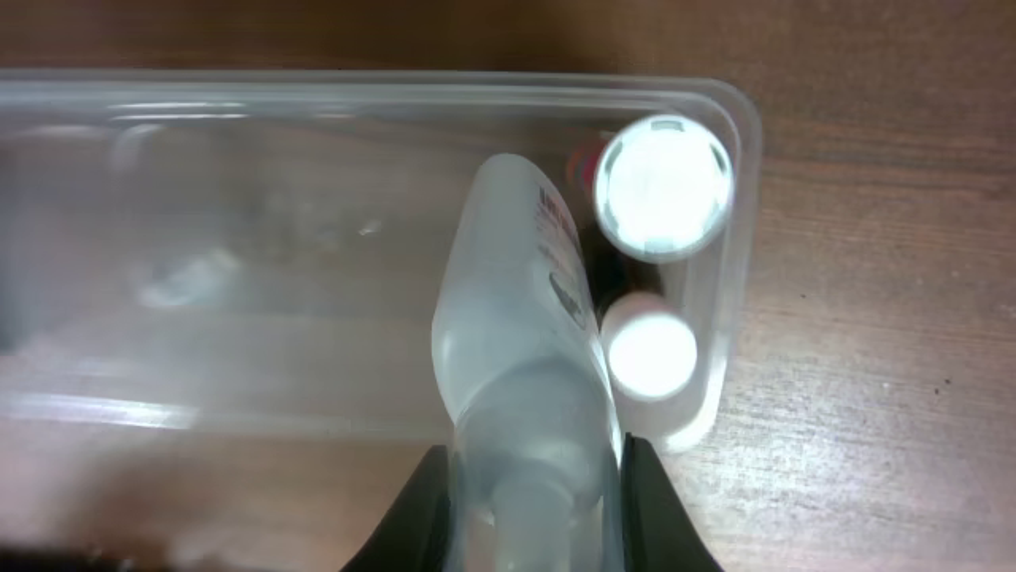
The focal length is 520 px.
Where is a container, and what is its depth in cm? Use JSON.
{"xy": [230, 204], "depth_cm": 29.0}
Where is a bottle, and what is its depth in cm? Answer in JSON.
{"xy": [519, 371], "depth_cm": 9.1}
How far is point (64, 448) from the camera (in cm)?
34.8
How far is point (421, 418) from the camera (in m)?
0.319
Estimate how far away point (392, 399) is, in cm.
31.6
